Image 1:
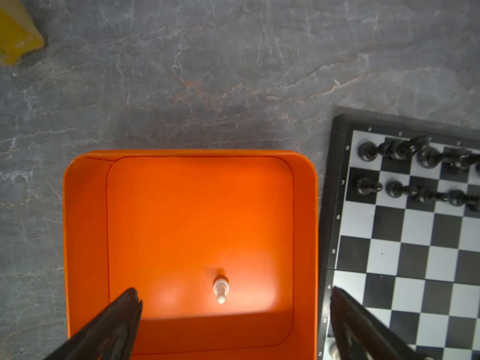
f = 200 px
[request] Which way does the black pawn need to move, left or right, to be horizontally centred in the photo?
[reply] Left.
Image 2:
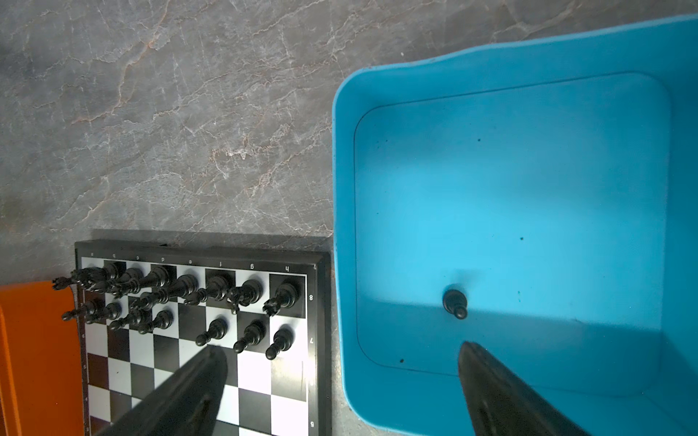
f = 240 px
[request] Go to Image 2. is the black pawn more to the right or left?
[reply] Left.
